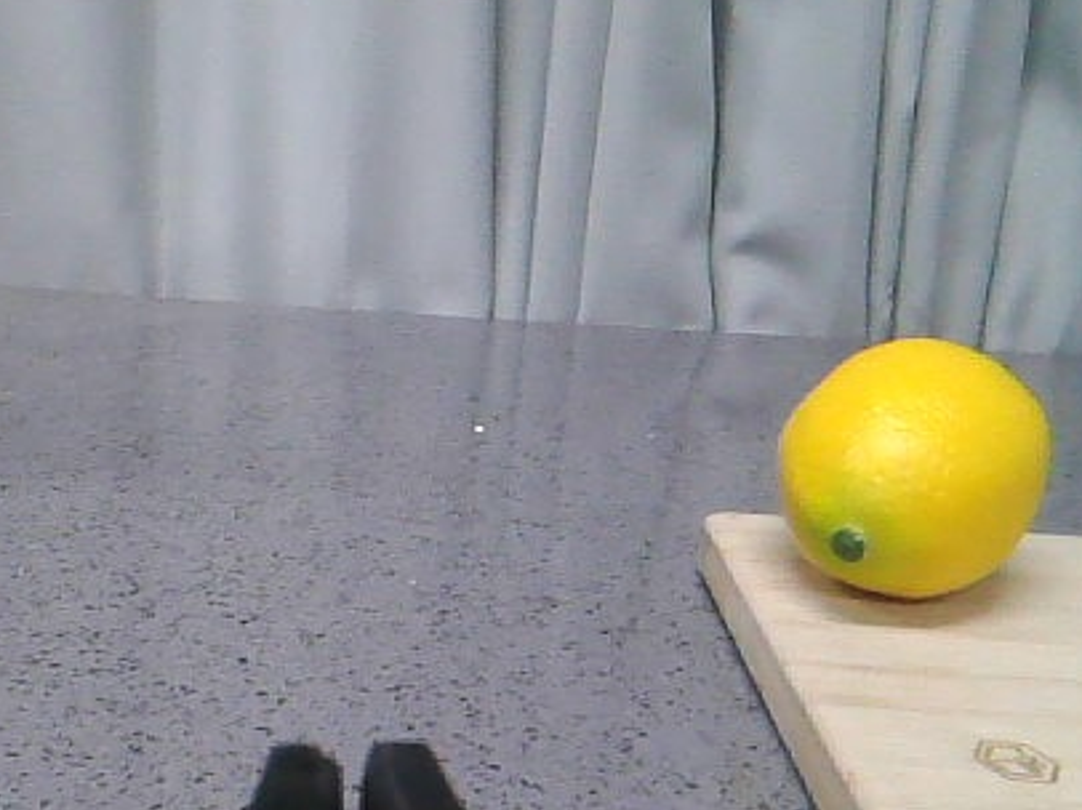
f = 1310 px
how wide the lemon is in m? 0.067m
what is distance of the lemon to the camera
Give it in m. 0.336m
